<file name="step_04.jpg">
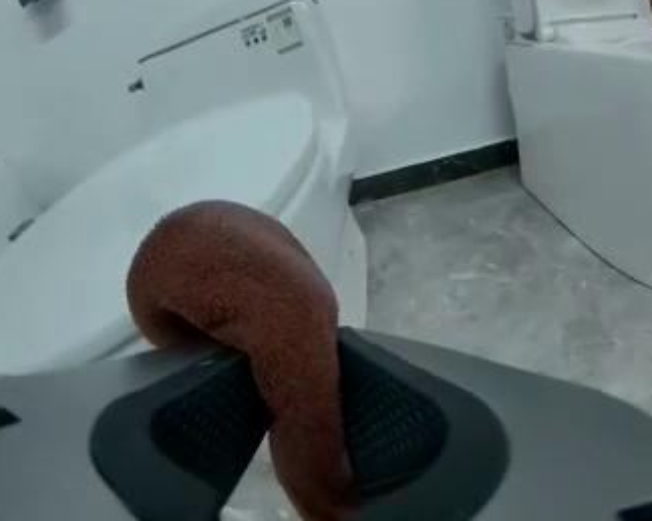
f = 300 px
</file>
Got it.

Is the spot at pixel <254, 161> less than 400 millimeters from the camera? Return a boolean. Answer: true
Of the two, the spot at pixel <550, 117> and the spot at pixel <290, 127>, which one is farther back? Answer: the spot at pixel <550, 117>
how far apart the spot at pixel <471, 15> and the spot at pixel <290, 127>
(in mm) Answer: 799 millimeters
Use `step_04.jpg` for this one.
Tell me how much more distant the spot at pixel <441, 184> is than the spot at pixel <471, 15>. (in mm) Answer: 342 millimeters
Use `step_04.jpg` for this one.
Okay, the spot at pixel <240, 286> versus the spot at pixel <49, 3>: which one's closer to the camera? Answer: the spot at pixel <240, 286>
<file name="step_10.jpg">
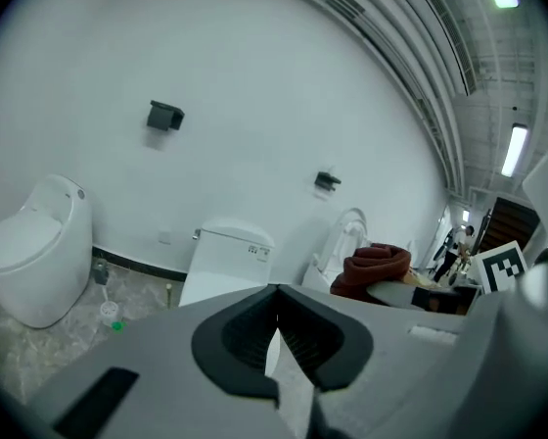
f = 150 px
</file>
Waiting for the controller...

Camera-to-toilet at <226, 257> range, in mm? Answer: 683 millimeters
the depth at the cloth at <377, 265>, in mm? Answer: 141 millimeters
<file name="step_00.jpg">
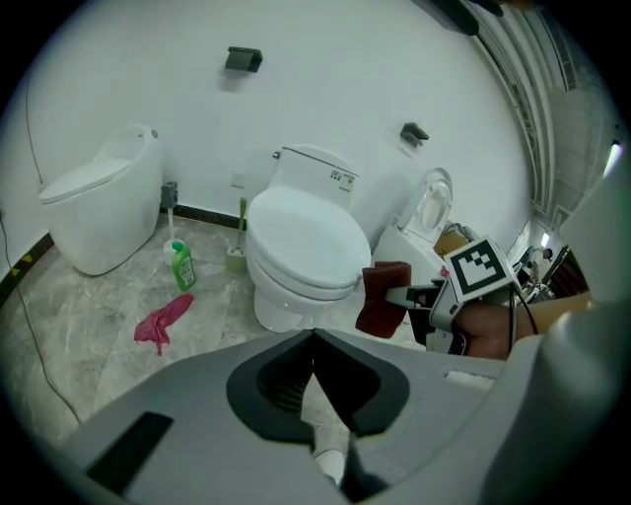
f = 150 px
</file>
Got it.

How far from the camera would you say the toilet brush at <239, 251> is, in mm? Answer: 689 millimeters
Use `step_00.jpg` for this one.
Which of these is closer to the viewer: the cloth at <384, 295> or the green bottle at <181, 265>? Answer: the cloth
